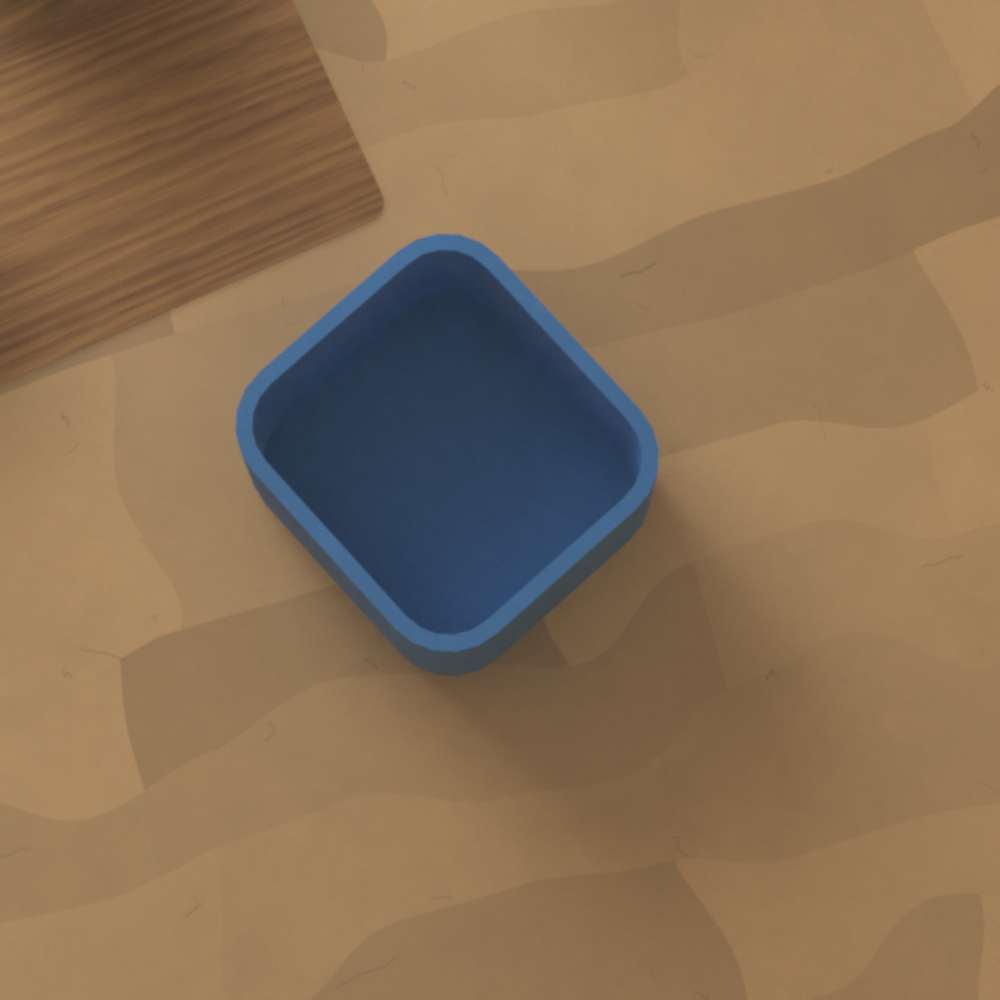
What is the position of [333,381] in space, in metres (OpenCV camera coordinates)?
(-0.066, -0.047, 1.431)

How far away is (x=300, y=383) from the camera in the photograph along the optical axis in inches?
55.09

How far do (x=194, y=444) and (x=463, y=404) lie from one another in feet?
0.354

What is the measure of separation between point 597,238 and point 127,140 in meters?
0.194

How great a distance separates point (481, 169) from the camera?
145.0 cm

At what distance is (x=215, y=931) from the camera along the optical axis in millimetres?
1397

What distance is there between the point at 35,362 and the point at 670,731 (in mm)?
292

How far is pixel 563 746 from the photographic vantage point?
1409mm

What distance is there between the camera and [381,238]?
1.445 metres

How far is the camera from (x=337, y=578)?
1.398 metres

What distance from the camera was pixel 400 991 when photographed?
4.569 ft

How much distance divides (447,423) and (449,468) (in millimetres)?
18

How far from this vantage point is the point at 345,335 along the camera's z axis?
4.557ft

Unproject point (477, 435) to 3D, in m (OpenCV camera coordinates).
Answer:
(-0.009, -0.026, 1.428)

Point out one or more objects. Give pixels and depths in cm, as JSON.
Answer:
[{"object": "bin", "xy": [448, 453], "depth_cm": 142.6}]
